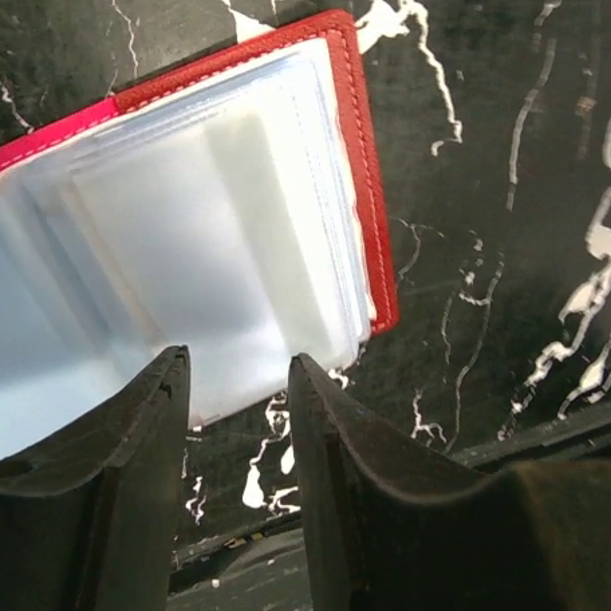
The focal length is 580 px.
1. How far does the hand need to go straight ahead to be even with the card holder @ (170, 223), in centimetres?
Approx. 2.2cm
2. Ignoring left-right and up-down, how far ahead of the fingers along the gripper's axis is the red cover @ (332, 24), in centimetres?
Approx. 5.5cm
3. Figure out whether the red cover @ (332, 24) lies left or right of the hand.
Right
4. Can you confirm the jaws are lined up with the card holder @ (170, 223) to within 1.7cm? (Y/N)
N
